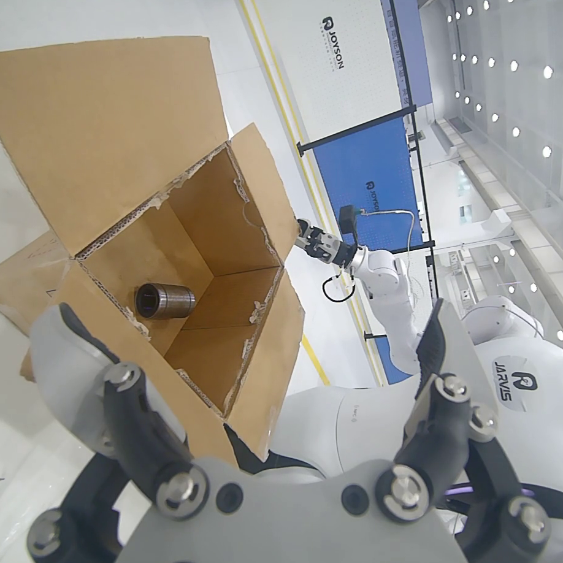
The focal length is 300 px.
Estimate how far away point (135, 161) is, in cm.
24.1
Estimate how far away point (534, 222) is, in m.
5.710
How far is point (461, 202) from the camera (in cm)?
629.0
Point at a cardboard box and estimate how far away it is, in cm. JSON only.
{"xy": [113, 134], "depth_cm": 21.6}
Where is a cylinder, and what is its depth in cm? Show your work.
Position in the image: (154, 300)
Edge pixels: (135, 301), (195, 301)
Size in the image = 195 - 135 = 60 px
Real size: about 8.4 cm
Depth = focal length * real size / size in the image = 300 * 8.4 / 60 = 42.0 cm
